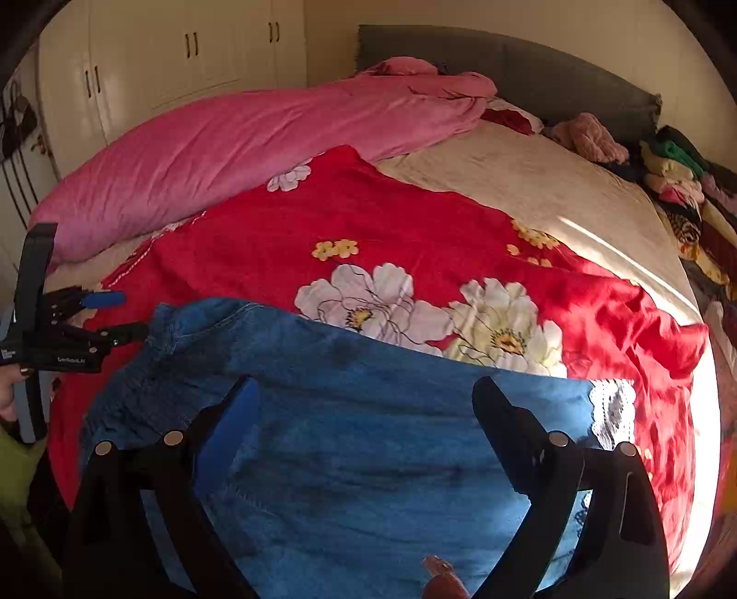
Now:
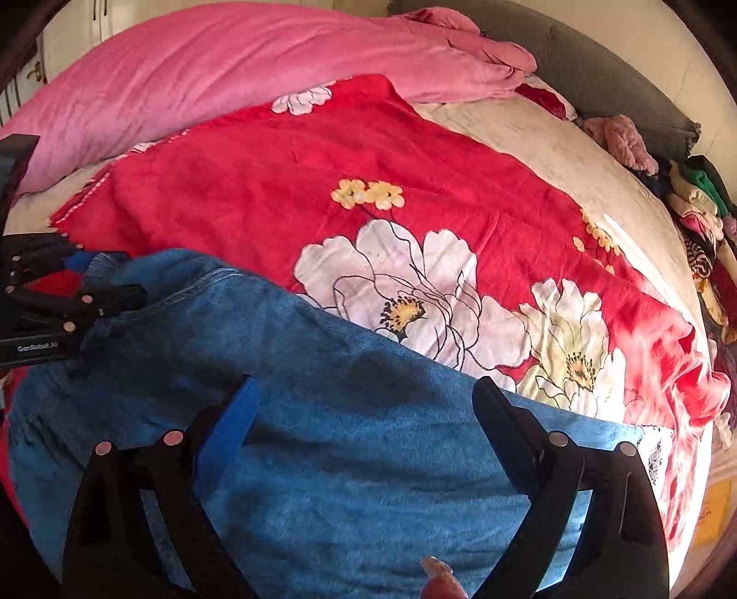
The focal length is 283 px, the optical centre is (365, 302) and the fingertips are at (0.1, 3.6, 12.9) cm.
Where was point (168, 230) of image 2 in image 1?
[208, 286]
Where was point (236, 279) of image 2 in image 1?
[259, 309]
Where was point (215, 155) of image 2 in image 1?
[232, 233]
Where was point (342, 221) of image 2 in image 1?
[320, 269]
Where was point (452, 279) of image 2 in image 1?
[394, 294]
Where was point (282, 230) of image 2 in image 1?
[284, 280]
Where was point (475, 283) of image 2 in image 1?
[412, 293]
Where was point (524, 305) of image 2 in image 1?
[453, 302]
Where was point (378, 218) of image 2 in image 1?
[342, 263]
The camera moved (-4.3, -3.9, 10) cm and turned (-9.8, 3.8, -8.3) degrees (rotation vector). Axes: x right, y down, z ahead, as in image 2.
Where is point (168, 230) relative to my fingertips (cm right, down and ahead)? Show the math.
In image 1: (208, 286)
Lens distortion: too large to triangulate
Estimated depth ≈ 17.7 cm
Right of the camera ≈ -15.5 cm
Down from the camera ≈ -5.7 cm
From the fingertips = (right, down, depth) − fingertips = (-15.5, -5.7, 17.7) − (0.1, 3.6, 12.9) = (-15.6, -9.3, 4.8) cm
Between the fingers? no
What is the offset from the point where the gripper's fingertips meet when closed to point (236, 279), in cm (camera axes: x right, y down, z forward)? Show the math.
In image 1: (259, 309)
Lens distortion: small
Corrected for the turn = (259, 309) rotated by (9.8, -3.8, 8.3) degrees = (239, 242)
Parallax in y = 242 − 279 = -37 px
Pixels from centre = 242 − 302 = -60 px
Depth = (focal length × move down − pixels from centre × move ahead) / parallax = (283 × (-3.9) − (-60) × 10) / (-37) = (-1103.7 − (-600)) / (-37) = -503.7 / (-37) = 13.6 cm
Right of the camera ≈ -6.7 cm
Down from the camera ≈ -1.2 cm
From the fingertips = (right, down, depth) − fingertips = (-6.7, -1.2, 13.6) − (0.1, 3.6, 12.9) = (-6.8, -4.8, 0.7) cm
Between the fingers? no
